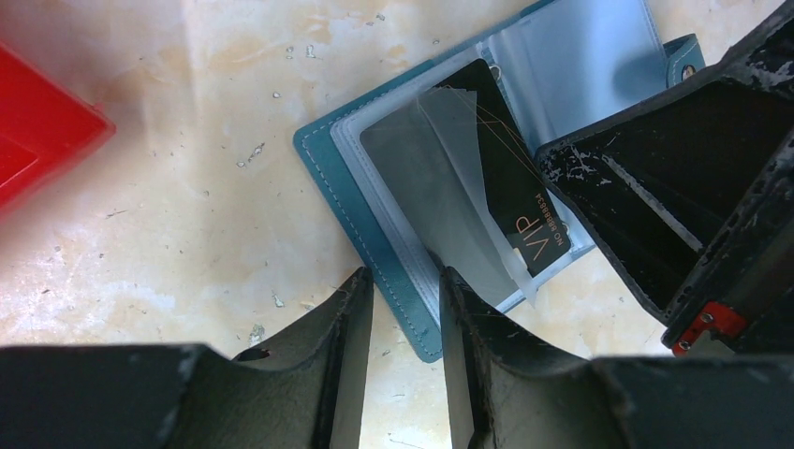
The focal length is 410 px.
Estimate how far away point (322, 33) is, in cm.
13.8
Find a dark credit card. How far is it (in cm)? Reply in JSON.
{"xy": [521, 210], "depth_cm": 16.2}
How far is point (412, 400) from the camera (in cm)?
16.7
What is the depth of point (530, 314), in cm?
18.0
